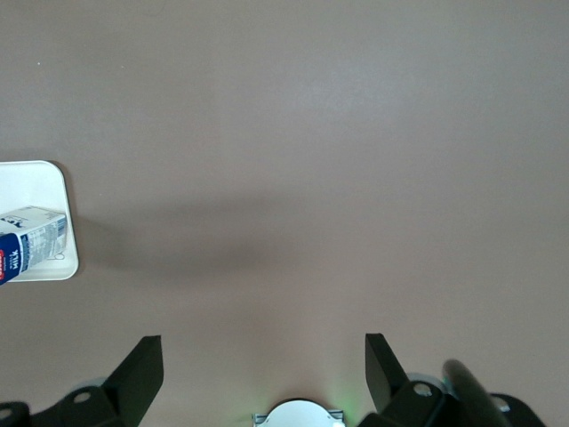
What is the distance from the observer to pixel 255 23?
0.548 meters

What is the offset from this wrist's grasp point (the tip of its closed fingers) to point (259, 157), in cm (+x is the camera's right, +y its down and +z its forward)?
(-3.6, -16.0, 43.1)

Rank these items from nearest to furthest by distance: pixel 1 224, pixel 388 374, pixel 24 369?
1. pixel 388 374
2. pixel 1 224
3. pixel 24 369

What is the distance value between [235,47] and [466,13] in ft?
1.222

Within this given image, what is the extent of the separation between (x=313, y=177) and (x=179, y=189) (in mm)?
238

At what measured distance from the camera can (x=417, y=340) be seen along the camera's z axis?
2.192 feet

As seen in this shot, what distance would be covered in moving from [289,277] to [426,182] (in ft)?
0.980

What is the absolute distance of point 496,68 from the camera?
55.9 cm

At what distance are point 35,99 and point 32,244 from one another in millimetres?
247

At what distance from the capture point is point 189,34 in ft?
1.814

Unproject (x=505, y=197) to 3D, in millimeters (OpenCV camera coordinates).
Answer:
(389, -30, 605)

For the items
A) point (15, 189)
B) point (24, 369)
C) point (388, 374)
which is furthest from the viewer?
point (24, 369)

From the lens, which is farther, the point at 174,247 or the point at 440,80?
the point at 174,247

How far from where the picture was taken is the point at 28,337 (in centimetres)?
67.7

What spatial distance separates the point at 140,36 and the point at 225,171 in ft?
0.834

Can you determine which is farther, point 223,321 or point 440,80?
point 223,321

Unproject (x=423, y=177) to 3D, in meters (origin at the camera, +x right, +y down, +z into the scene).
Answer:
(0.240, -0.065, 0.599)

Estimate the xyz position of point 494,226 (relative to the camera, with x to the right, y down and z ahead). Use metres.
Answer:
(0.376, 0.021, 0.617)

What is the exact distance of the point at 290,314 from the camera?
0.659m

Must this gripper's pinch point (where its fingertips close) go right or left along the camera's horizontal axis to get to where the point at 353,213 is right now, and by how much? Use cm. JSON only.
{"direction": "right", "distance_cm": 13.0}

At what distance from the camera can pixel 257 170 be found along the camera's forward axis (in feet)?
1.967

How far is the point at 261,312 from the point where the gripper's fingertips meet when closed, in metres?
0.512

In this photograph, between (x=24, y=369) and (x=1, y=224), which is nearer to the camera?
(x=1, y=224)

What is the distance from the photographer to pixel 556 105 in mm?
570

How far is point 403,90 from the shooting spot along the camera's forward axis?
0.568 m

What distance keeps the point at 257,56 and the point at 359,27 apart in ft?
0.559

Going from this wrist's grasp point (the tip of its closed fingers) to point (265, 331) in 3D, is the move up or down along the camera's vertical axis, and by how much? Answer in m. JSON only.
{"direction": "down", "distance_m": 0.166}
